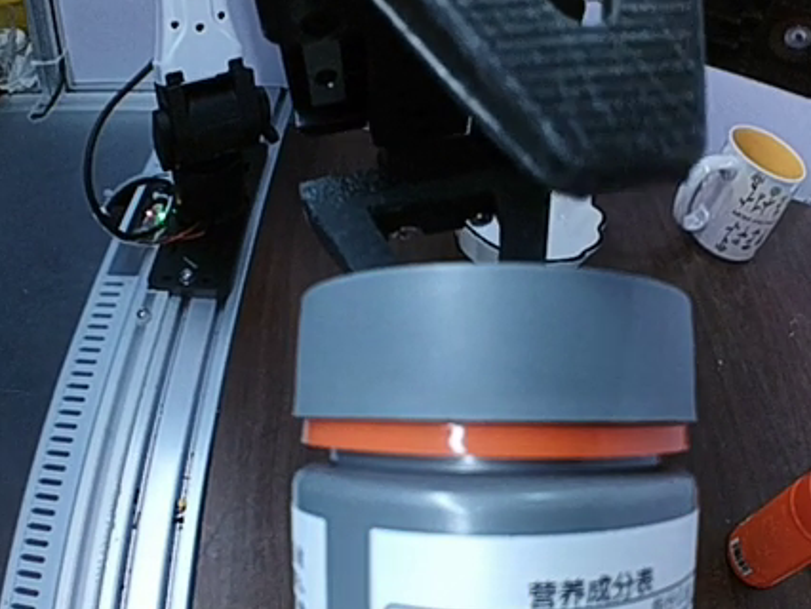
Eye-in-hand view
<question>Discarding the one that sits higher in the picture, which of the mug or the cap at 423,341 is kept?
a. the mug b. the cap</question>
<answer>b. the cap</answer>
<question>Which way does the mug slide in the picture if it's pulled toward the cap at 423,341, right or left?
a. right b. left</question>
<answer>b. left</answer>
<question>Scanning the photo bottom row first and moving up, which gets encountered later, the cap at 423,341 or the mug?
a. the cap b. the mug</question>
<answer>b. the mug</answer>
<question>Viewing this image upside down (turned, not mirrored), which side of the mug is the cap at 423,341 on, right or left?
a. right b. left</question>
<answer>a. right</answer>
